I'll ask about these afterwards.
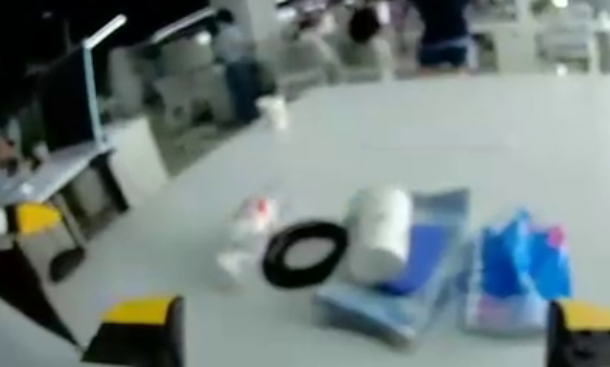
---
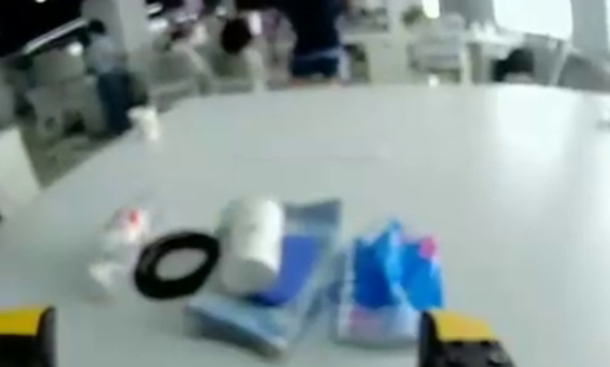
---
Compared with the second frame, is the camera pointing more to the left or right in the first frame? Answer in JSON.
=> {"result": "left"}
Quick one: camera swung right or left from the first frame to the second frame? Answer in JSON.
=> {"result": "right"}
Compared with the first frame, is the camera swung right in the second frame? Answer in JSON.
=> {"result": "yes"}
